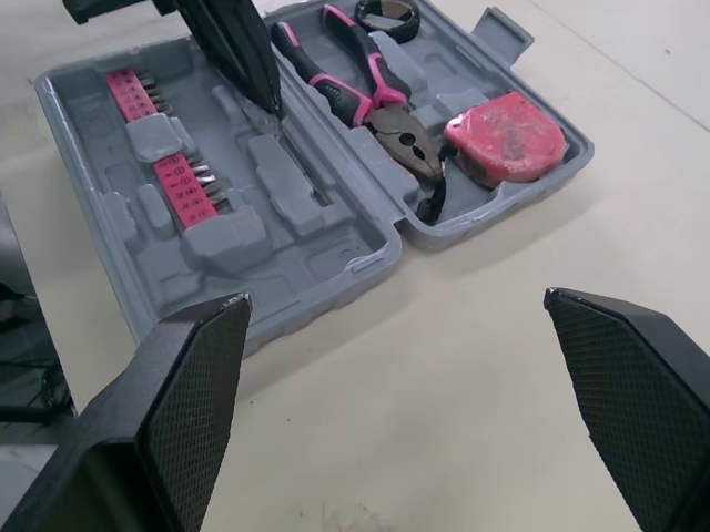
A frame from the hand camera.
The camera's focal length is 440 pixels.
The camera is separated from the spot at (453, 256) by 22.2 cm.
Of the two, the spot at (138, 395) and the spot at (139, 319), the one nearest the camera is the spot at (138, 395).
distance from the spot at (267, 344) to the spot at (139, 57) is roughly 19.2 cm
